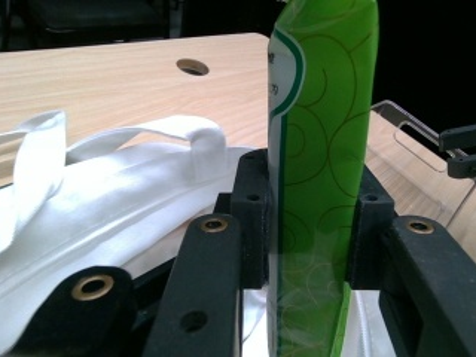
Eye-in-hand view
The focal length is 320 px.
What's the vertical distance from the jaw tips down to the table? 174 millimeters
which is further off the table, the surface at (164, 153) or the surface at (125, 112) the surface at (164, 153)
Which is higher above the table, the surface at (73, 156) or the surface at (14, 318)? the surface at (73, 156)
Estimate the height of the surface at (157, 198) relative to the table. 70 millimeters
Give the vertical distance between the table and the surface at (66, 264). 55 millimeters
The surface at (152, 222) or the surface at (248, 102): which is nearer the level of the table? the surface at (248, 102)
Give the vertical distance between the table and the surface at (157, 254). 26 millimeters
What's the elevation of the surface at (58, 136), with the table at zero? 79 millimeters
